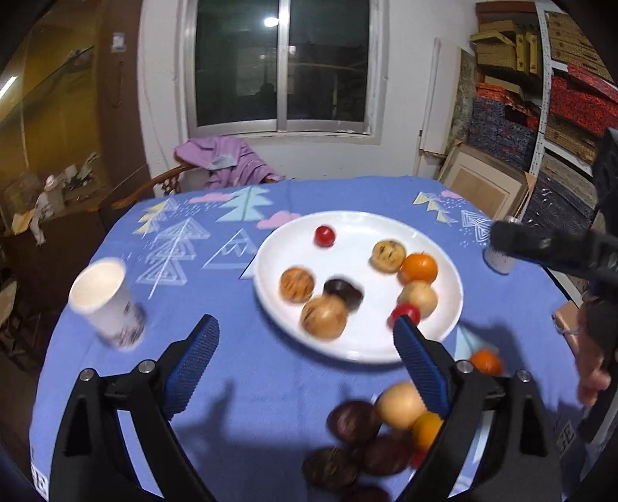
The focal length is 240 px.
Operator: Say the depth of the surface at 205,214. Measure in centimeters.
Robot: 42.1 centimeters from the camera.
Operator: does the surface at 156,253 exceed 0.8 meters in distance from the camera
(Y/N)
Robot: N
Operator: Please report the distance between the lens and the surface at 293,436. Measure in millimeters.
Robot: Roughly 153 millimeters.
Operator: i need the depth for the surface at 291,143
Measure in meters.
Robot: The surface at 291,143 sits about 1.223 meters away.
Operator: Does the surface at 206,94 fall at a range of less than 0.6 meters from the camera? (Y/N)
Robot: N
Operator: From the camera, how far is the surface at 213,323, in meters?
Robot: That's 0.105 meters.
